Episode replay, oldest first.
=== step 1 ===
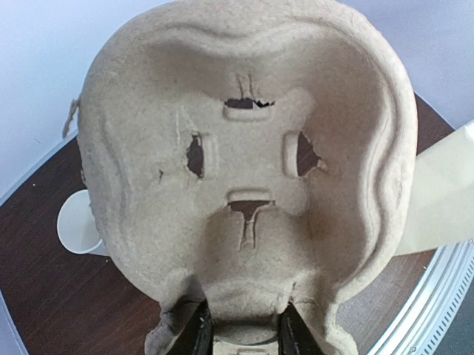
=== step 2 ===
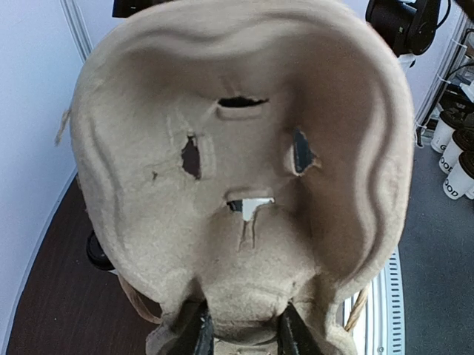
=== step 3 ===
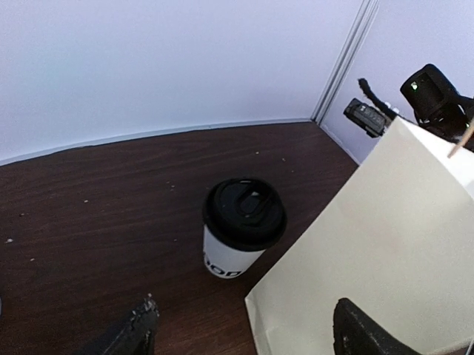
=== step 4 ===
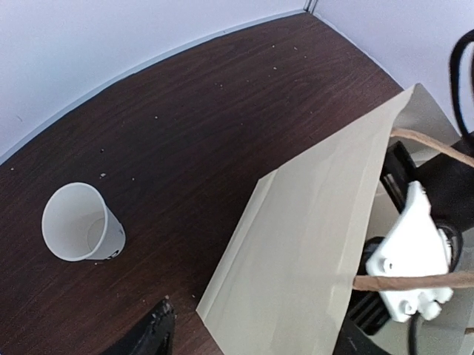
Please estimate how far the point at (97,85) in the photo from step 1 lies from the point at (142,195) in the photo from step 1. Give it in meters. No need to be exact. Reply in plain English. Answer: Straight-line distance, the point at (97,85) in the photo from step 1 to the point at (142,195) in the photo from step 1: 0.04 m.
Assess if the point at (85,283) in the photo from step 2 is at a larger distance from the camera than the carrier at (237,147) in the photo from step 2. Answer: Yes
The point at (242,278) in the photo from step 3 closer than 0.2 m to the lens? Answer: No
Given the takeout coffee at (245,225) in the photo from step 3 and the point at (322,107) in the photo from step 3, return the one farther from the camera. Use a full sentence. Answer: When the takeout coffee at (245,225) in the photo from step 3 and the point at (322,107) in the photo from step 3 are compared by camera distance, the farther is the point at (322,107) in the photo from step 3.
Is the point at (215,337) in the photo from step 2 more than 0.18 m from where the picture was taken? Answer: No
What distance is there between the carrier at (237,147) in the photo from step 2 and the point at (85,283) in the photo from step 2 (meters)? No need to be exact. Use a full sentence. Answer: The estimated distance from the point at (85,283) in the photo from step 2 to the carrier at (237,147) in the photo from step 2 is 0.51 m.
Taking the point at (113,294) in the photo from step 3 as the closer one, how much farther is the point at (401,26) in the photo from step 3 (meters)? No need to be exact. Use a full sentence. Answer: The point at (401,26) in the photo from step 3 is more remote from the camera than the point at (113,294) in the photo from step 3 by 0.19 m.
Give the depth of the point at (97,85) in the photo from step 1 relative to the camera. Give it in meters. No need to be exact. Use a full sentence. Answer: Looking through the camera, the point at (97,85) in the photo from step 1 is about 0.07 m away.
